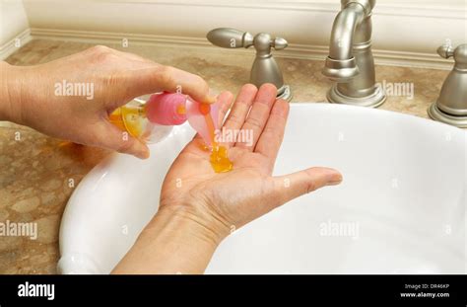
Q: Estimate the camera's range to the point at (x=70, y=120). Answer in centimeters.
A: 75.3
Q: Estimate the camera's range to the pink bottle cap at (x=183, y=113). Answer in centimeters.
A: 74.9
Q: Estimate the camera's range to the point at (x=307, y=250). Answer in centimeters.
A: 93.2
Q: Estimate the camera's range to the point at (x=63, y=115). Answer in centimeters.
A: 75.1
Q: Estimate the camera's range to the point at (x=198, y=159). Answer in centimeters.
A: 80.1
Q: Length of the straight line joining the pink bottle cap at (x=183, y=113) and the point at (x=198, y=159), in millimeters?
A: 67
